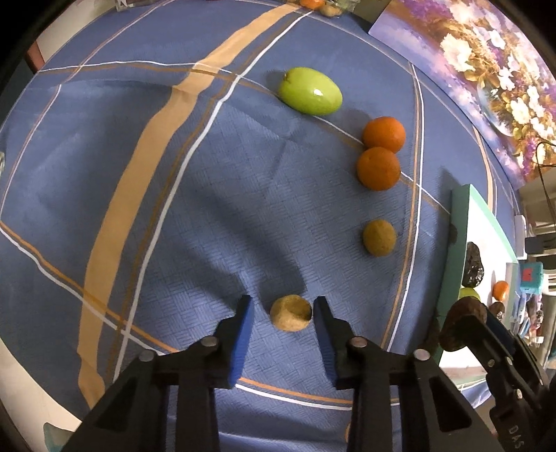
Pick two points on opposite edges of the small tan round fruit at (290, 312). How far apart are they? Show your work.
Real size ≈ 2.2 cm
Edge pixels: (290, 294), (290, 332)
Size in the image = 332 - 294 = 38 px
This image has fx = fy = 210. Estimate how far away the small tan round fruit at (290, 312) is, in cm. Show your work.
Depth = focal length · real size / size in the image = 210 · 2.2 / 38 = 12.2 cm
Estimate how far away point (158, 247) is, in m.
0.116
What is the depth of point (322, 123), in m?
0.152
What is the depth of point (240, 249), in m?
0.129
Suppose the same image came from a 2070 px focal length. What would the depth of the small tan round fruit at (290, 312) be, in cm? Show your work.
Depth = focal length · real size / size in the image = 2070 · 2.2 / 38 = 119.8 cm
